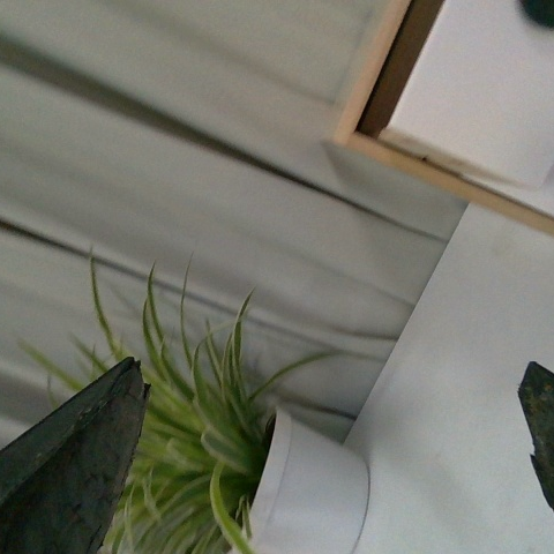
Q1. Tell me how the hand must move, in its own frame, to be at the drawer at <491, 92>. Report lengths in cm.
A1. 8.2 centimeters right / 3.8 centimeters up / 14.0 centimeters forward.

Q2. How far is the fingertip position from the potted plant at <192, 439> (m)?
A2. 0.433 meters.

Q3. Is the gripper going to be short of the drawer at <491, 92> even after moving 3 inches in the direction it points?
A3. Yes.

